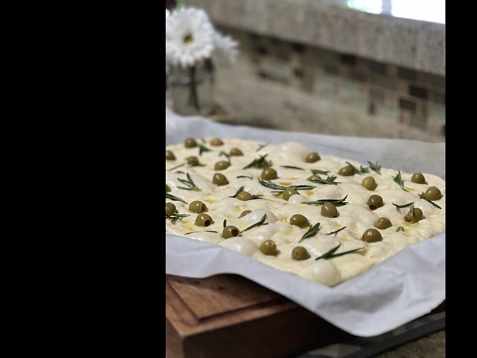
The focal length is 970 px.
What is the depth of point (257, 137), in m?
1.391
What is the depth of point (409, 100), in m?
1.603
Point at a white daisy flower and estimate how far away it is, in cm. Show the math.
Pixel: (188, 37)
Opposite edges: (184, 67), (192, 8)
Size in pixels = √((192 − 184)² + (67 − 8)²) = 60 px
Real size ≈ 9.5 cm
Distance from the camera = focal length × real size / size in pixels = 970 × 9.5 / 60 = 153.6 cm
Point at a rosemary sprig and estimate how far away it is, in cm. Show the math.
Pixel: (284, 187)
Opposite edges: (260, 183), (314, 187)
Size in pixels = √((314 − 260)² + (187 − 183)²) = 54 px
Real size ≈ 6.6 cm
Distance from the camera = focal length × real size / size in pixels = 970 × 6.6 / 54 = 118.6 cm
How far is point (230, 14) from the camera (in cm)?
210.9
